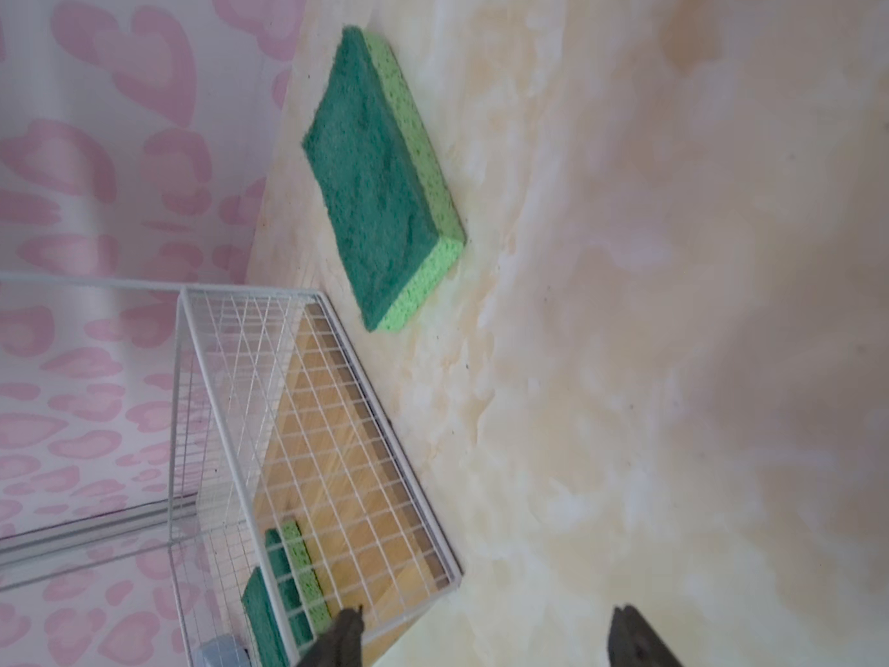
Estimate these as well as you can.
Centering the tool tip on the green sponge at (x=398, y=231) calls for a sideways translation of 1.5 inches to the left.
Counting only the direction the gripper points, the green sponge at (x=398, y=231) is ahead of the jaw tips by 5.4 inches.
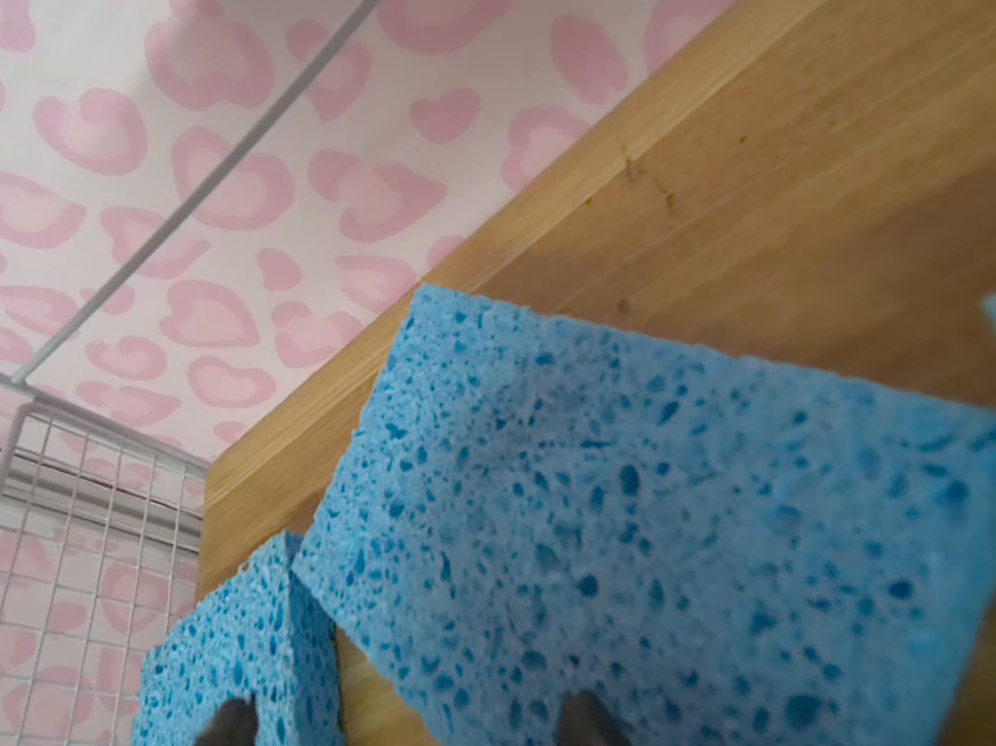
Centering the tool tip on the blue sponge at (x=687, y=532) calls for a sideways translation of 1.6 inches to the right.
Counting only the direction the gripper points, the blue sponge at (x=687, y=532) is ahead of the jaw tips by 0.6 inches.
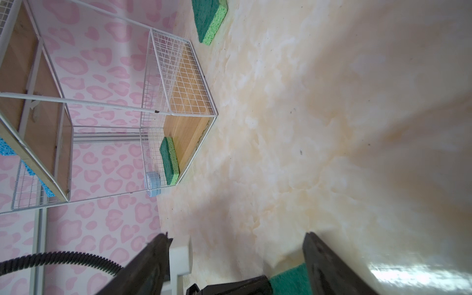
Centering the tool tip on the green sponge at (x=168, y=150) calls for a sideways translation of 7.4 inches to the left.
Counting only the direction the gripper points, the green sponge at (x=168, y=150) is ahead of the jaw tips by 13.6 inches.
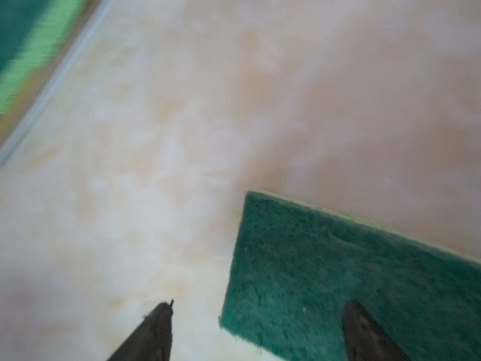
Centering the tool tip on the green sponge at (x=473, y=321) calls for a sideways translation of 3.3 inches to the right.
